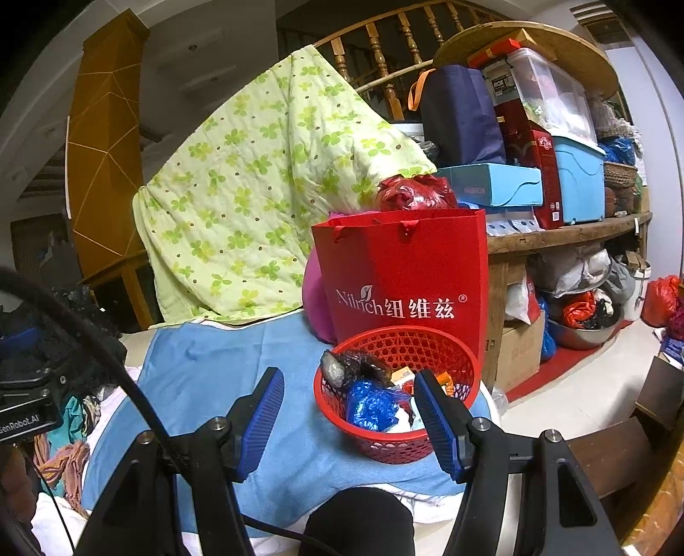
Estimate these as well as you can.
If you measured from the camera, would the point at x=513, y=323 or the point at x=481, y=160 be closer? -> point at x=481, y=160
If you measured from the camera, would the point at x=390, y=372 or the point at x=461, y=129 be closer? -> point at x=390, y=372
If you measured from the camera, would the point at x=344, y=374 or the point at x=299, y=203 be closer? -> point at x=344, y=374
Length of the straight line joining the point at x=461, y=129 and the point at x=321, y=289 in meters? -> 0.620
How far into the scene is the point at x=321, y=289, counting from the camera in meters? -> 0.705
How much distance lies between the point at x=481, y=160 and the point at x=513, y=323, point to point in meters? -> 0.548
